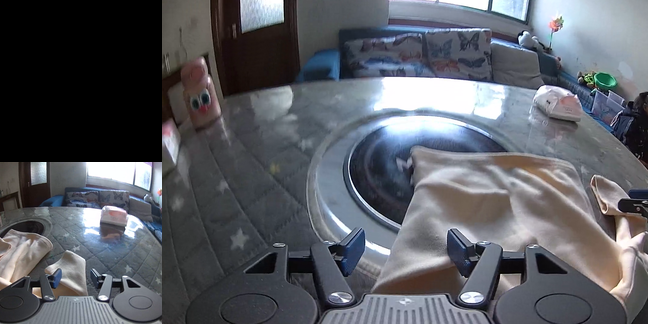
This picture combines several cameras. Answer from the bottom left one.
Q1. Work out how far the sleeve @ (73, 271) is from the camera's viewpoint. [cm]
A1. 15.2 cm

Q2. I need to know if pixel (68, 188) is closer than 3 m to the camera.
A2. Yes

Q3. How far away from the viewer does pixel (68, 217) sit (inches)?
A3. 16.3 in

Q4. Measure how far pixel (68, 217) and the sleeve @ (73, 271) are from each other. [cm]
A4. 31.6 cm

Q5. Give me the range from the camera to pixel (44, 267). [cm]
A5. 18.9 cm

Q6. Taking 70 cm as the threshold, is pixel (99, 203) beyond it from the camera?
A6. Yes

